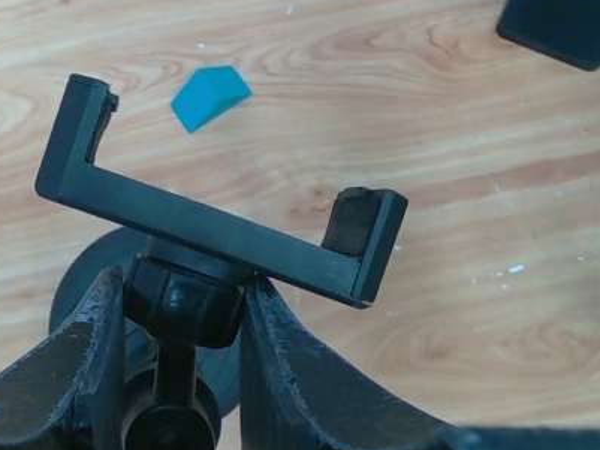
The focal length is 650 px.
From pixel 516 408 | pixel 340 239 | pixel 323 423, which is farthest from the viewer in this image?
pixel 516 408

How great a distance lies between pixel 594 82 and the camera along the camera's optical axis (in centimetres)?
44.3

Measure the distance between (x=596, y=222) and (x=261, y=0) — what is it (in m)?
0.253

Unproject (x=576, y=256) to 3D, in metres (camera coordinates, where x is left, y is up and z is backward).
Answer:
(-0.161, -0.018, -0.416)

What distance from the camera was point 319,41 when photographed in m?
0.436

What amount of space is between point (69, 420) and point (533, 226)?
1.266 feet

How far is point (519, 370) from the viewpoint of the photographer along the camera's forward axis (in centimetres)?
39.8

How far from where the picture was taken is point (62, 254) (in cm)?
39.0

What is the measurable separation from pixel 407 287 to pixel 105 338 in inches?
12.54

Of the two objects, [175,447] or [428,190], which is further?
[428,190]

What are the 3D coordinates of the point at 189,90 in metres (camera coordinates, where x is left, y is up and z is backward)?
(0.072, 0.086, -0.409)

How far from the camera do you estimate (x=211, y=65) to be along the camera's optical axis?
0.426 metres

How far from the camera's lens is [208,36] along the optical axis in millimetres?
431

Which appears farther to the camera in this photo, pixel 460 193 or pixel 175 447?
pixel 460 193

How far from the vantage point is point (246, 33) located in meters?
0.433

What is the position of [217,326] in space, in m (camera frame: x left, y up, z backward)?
(0.017, -0.021, -0.131)

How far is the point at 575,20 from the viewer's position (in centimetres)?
44.3

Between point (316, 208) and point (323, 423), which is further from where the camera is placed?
point (316, 208)

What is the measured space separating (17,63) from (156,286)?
0.353 meters

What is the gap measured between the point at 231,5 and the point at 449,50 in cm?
14.8

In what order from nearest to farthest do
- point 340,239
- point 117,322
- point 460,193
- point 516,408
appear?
point 117,322 < point 340,239 < point 516,408 < point 460,193

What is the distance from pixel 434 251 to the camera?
41.0 cm
